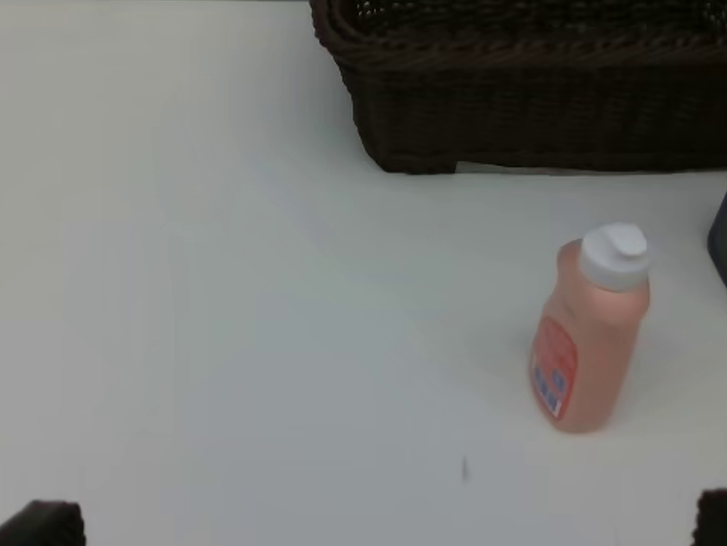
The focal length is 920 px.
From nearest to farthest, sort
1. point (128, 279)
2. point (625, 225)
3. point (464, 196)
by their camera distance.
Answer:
1. point (625, 225)
2. point (128, 279)
3. point (464, 196)

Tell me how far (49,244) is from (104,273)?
1.57 inches

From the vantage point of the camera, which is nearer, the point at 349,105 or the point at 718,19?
the point at 349,105

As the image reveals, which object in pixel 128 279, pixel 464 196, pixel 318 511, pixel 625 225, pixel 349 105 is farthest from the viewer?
pixel 349 105

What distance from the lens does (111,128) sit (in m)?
0.582

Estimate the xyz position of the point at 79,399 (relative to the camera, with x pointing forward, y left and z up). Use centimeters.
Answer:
(44.7, 13.7, -6.1)

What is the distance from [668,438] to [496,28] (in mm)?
351

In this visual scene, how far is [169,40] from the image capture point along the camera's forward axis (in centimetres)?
64.6

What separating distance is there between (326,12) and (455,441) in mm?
237

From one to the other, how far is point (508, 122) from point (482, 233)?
6.4cm

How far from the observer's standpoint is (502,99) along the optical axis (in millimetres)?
510

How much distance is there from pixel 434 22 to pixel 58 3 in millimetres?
271

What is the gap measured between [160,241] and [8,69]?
0.644 ft

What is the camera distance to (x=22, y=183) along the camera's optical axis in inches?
21.53

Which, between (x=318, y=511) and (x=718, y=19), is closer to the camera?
(x=318, y=511)

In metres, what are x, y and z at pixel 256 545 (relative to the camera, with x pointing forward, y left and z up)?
(0.399, 0.046, -0.118)

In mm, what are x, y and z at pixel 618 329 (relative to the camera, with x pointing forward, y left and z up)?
(383, -105, -23)

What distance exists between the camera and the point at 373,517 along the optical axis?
1.340 ft

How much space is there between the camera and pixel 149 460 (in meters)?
0.425

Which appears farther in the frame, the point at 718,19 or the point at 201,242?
the point at 718,19

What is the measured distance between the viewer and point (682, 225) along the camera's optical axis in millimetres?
537

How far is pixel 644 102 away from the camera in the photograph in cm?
51.3

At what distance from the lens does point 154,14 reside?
0.667 metres
